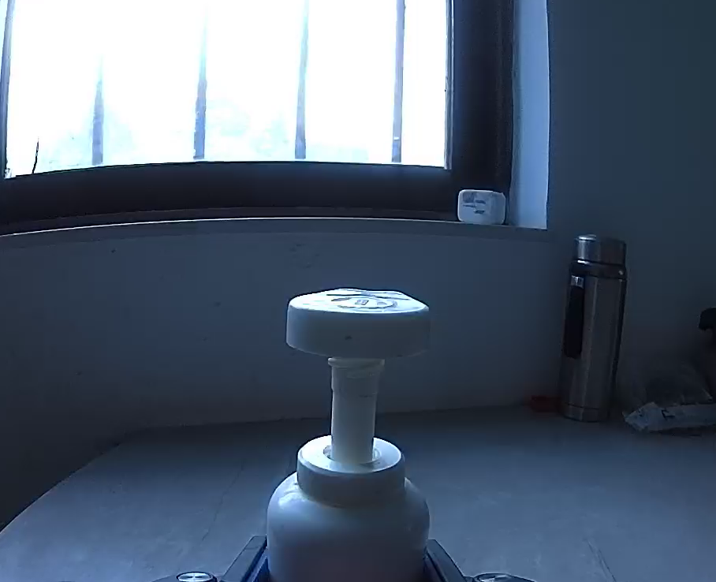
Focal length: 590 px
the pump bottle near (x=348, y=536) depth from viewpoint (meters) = 0.100
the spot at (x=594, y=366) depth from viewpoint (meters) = 0.765
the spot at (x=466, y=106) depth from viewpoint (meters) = 0.936
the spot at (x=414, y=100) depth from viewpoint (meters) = 0.972
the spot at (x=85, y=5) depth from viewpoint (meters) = 0.818
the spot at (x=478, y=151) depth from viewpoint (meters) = 0.946
